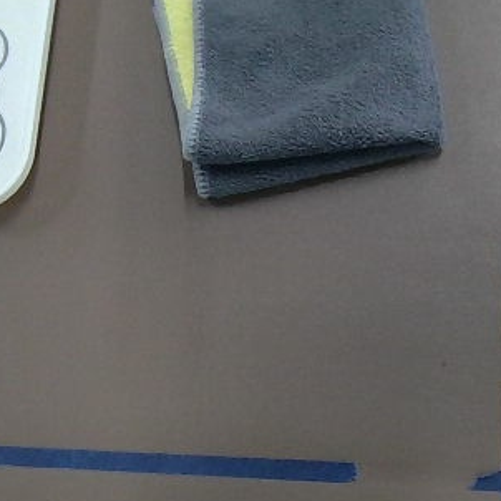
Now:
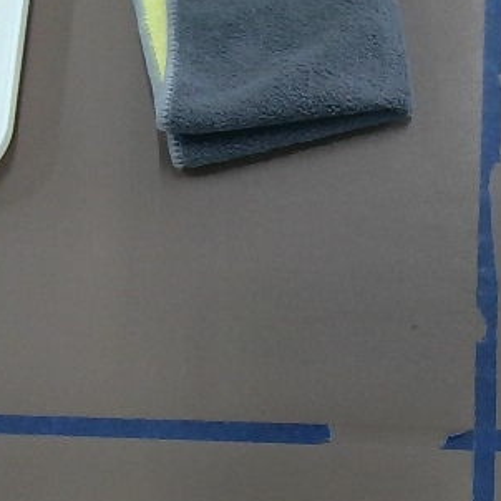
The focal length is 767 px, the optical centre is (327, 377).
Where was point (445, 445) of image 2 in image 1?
[474, 486]
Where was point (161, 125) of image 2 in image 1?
[187, 155]
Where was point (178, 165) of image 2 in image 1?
[203, 194]
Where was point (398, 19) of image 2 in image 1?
[431, 49]
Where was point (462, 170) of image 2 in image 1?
[493, 204]
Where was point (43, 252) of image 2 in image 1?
[64, 281]
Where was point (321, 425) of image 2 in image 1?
[346, 463]
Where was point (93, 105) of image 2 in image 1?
[117, 131]
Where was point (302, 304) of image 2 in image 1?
[329, 339]
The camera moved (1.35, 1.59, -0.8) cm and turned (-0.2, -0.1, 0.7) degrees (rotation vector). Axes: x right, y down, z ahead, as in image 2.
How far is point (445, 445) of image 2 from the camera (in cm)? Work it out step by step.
Match in image 1: (474, 486)
Lens distortion: small
With the camera's turn undone = (474, 486) rotated by (0.2, 0.1, -0.7) degrees = (477, 481)
Shift in y = 481 - 445 = 36 px
Pixels from centre = 481 - 377 = 104 px
Depth = (focal length · move down - pixels from centre · move ahead) / shift = (767 · 1.59 - 104 · (-0.8)) / 36 = (1219.53 - (-83.2)) / 36 = 1302.73 / 36 = 36.2 cm
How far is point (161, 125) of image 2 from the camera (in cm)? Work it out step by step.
Match in image 1: (187, 155)
Lens distortion: small
With the camera's turn undone = (187, 155) rotated by (0.2, 0.1, -0.7) degrees = (186, 154)
Shift in y = 154 - 125 = 29 px
Pixels from centre = 154 - 377 = -223 px
Depth = (focal length · move down - pixels from centre · move ahead) / shift = (767 · 1.59 - (-223) · (-0.8)) / 29 = (1219.53 - 178.4) / 29 = 1041.13 / 29 = 35.9 cm
